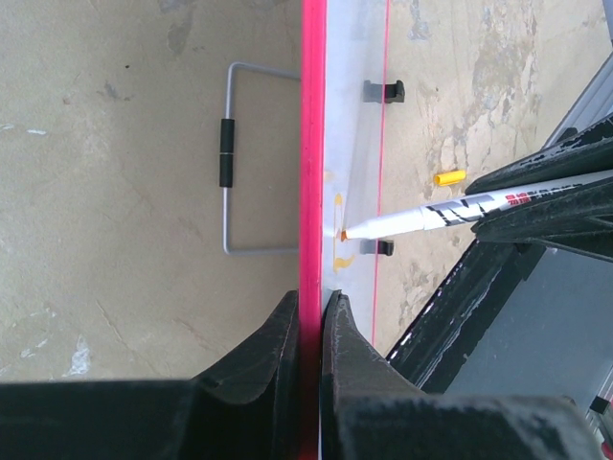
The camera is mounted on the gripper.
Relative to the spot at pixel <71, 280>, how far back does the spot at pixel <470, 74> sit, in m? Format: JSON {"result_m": 0.17}
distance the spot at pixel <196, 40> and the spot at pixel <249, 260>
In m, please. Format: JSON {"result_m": 0.18}
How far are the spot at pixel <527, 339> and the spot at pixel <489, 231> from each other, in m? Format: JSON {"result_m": 0.54}
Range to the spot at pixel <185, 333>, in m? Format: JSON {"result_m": 0.34}
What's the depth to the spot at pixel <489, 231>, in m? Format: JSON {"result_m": 0.15}
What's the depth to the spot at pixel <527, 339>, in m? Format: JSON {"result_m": 0.60}
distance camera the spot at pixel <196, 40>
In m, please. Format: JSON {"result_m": 0.31}
